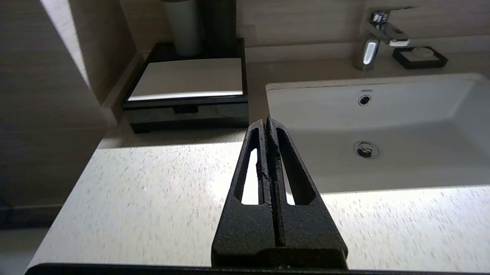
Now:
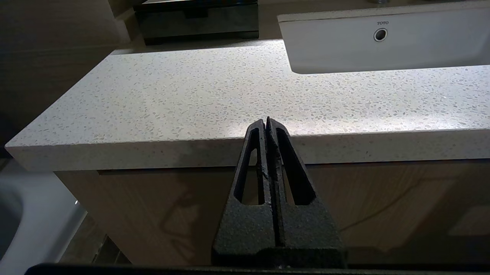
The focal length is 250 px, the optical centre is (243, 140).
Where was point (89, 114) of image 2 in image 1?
[86, 259]
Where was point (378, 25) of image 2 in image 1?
[362, 92]
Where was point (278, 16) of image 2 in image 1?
[267, 86]
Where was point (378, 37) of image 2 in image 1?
[362, 102]
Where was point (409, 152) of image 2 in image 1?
out of view
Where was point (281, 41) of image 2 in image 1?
hidden
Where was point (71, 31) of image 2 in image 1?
[53, 117]
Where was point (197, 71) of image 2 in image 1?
[191, 188]
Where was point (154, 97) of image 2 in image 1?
[150, 232]
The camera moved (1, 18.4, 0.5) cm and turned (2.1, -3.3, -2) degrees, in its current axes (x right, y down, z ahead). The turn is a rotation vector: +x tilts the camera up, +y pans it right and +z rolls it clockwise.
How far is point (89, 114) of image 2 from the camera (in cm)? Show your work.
In image 1: (86, 259)
Lens distortion: small
Without the rotation = (86, 259) rotated by (-2.1, 3.3, 2) degrees = (99, 261)
Parallax in y = 261 − 114 = 147 px
Pixels from centre = 261 − 140 = 121 px
Depth = (focal length × move down − pixels from centre × move ahead) / parallax = (250 × 18.4 − 121 × 0.5) / 147 = (4600 − 60.5) / 147 = 4539.5 / 147 = 30.9 cm
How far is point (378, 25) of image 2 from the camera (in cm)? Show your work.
In image 1: (362, 92)
Lens distortion: small
Without the rotation = (362, 92) rotated by (-2.1, 3.3, 2) degrees = (381, 105)
Parallax in y = 105 − 25 = 80 px
Pixels from centre = 105 − 140 = -35 px
Depth = (focal length × move down − pixels from centre × move ahead) / parallax = (250 × 18.4 − (-35) × 0.5) / 80 = (4600 − (-17.5)) / 80 = 4617.5 / 80 = 57.7 cm
